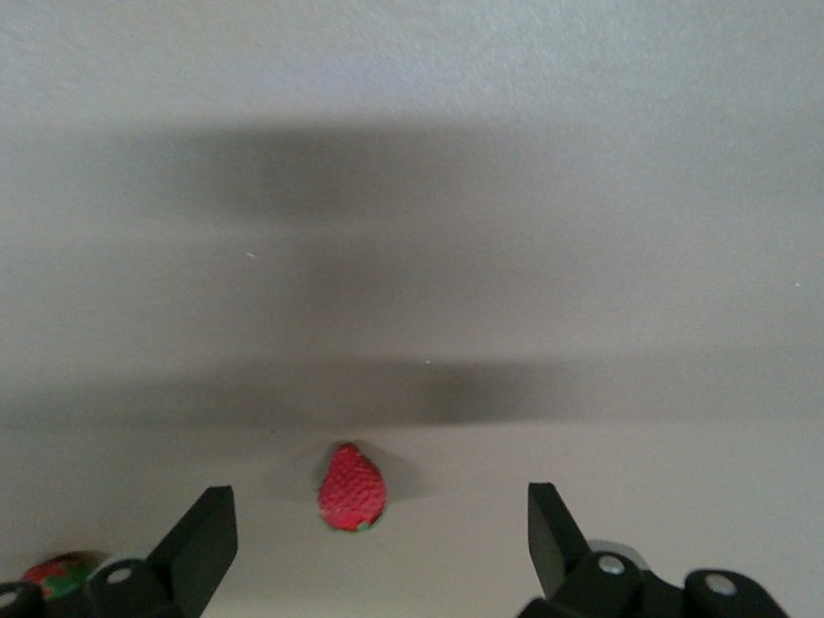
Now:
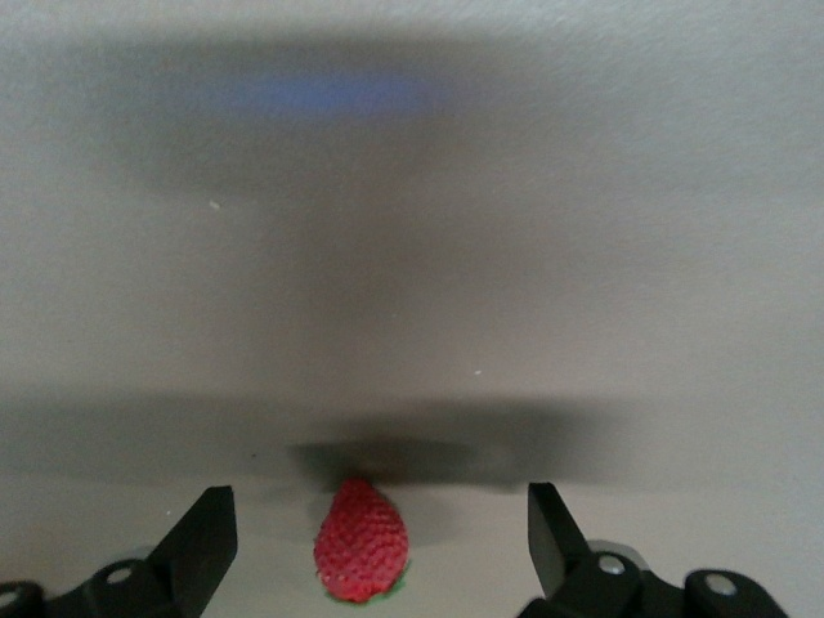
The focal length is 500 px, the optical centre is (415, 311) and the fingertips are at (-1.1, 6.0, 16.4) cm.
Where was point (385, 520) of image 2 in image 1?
[368, 472]
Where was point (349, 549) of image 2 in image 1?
[343, 490]
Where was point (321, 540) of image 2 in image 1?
[321, 485]
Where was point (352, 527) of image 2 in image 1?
[344, 476]
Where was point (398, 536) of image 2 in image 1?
[378, 482]
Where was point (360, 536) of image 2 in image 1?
[351, 482]
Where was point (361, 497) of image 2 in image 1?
[350, 457]
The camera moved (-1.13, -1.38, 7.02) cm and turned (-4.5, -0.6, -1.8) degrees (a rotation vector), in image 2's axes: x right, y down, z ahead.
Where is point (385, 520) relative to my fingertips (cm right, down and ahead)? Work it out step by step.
Same point in image 1: (368, 472)
Lens distortion: small
Corrected for the turn = (368, 472) rotated by (4.5, 0.6, 1.8) degrees = (370, 428)
Parallax in y = 428 - 520 = -92 px
Pixels from centre = 428 - 311 = 117 px
Depth = (focal length * move down - pixels from centre * move ahead) / parallax = (500 * (-1.38) - 117 * 7.02) / (-92) = (-690 - 821.34) / (-92) = -1511.34 / (-92) = 16.4 cm
Right of the camera = (x - centre x) * depth / focal length = (385 - 415) * 16.4 / 500 = -1.0 cm
Down from the camera = (y - centre y) * depth / focal length = (520 - 311) * 16.4 / 500 = 6.9 cm
Offset = (right, down, depth) - fingertips = (-1.0, 6.9, 16.4) - (-1.1, 6.0, 16.4) = (0.1, 0.9, 0.0) cm
Is that point where the fingertips would close? yes
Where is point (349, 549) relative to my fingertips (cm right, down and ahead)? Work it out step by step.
Same point in image 1: (343, 490)
Lens distortion: small
Corrected for the turn = (343, 490) rotated by (4.5, 0.6, 1.8) degrees = (345, 444)
Parallax in y = 444 - 549 = -105 px
Pixels from centre = 444 - 311 = 133 px
Depth = (focal length * move down - pixels from centre * move ahead) / parallax = (500 * (-1.38) - 133 * 7.02) / (-105) = (-690 - 933.66) / (-105) = -1623.66 / (-105) = 15.5 cm
Right of the camera = (x - centre x) * depth / focal length = (349 - 415) * 15.5 / 500 = -2.0 cm
Down from the camera = (y - centre y) * depth / focal length = (549 - 311) * 15.5 / 500 = 7.4 cm
Offset = (right, down, depth) - fingertips = (-2.0, 7.4, 15.5) - (-1.1, 6.0, 16.4) = (-0.9, 1.4, -0.9) cm
Is that point where the fingertips would close? maybe
